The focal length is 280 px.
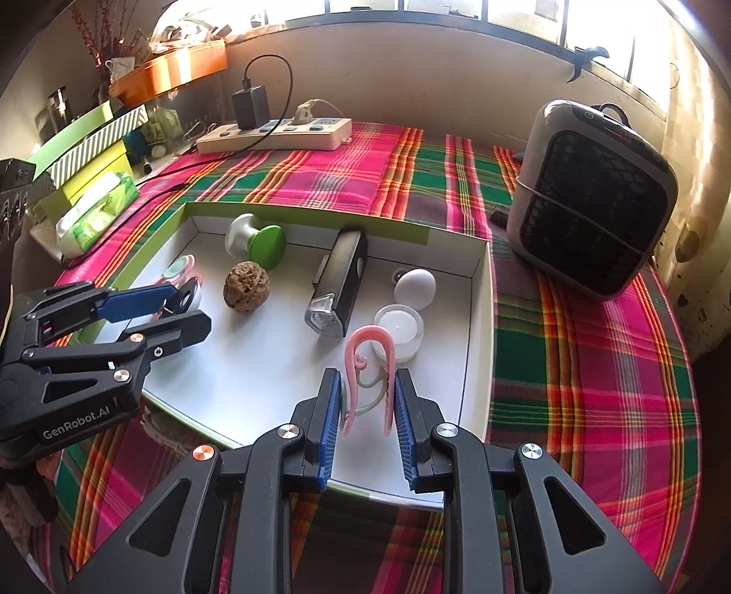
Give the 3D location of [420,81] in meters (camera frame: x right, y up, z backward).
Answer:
(0.099, 0.388, -0.363)

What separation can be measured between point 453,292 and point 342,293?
7.6 cm

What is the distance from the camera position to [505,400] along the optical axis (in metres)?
0.134

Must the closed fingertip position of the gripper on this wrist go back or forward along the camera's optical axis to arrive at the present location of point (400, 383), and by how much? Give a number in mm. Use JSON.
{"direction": "back", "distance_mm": 22}

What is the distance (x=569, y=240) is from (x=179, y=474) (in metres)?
0.234

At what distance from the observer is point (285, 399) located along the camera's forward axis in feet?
0.450

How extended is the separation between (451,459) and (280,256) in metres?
0.165

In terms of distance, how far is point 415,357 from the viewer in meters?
0.150

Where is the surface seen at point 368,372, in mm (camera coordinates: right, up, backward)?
(3, -32, -135)

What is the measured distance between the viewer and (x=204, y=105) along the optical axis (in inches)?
16.23

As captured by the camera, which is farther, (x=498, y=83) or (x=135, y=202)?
(x=498, y=83)

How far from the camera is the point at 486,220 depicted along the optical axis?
23.1 cm

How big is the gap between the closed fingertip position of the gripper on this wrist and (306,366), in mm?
37

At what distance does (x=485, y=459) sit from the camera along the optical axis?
64 millimetres

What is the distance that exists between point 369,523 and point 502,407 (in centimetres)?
9.0

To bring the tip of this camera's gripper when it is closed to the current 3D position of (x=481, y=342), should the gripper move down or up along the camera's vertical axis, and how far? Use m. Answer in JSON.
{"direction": "up", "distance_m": 0.019}

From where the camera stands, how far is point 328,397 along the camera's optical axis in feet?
0.318

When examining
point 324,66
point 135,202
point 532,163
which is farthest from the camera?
point 324,66

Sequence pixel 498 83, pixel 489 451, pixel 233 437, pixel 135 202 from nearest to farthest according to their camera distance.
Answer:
pixel 489 451 < pixel 233 437 < pixel 135 202 < pixel 498 83

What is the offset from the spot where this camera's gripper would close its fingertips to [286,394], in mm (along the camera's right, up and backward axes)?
(-41, -10, -10)

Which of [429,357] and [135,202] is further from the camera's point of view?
[135,202]

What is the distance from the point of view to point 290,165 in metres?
0.295

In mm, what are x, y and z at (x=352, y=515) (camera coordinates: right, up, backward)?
(-5, -96, -103)

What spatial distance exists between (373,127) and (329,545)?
19.08 inches

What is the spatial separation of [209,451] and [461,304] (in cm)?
15.5

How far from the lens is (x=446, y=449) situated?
72mm

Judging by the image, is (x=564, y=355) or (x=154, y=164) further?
(x=154, y=164)
